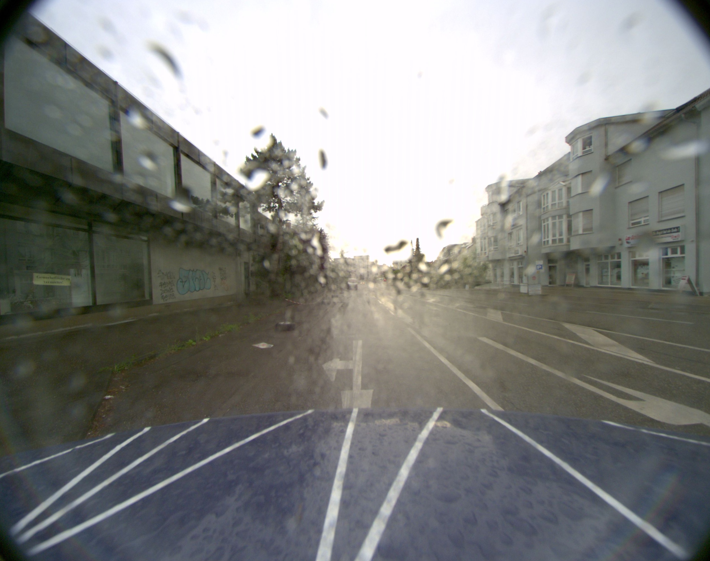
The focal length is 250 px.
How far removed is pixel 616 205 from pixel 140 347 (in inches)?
1064

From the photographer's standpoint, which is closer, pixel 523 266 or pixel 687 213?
pixel 687 213

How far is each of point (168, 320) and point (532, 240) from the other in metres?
27.9

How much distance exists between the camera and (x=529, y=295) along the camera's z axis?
17770mm

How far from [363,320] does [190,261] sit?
9.17 meters

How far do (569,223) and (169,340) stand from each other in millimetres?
30018

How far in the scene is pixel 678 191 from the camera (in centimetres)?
1355

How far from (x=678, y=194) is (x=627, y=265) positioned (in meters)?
4.89

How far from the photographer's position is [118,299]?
10.4 m

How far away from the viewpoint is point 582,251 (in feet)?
64.7

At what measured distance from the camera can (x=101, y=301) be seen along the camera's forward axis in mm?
9708

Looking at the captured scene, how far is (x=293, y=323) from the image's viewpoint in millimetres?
10063

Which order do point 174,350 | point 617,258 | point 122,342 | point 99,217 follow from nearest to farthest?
point 174,350, point 122,342, point 99,217, point 617,258

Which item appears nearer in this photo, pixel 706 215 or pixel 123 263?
pixel 123 263

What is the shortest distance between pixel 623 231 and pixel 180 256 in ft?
89.0

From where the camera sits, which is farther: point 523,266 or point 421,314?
point 523,266

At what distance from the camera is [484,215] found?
3263cm

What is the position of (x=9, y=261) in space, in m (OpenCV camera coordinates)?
(-8.53, -0.54, 6.14)

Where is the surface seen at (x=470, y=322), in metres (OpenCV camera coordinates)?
(4.17, 1.44, 9.14)

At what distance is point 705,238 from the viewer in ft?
40.7

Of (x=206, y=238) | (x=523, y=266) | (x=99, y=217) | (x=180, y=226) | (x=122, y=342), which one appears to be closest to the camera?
(x=122, y=342)

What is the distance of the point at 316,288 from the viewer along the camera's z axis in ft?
118

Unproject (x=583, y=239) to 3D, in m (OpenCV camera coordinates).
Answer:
(16.85, -3.26, 18.54)
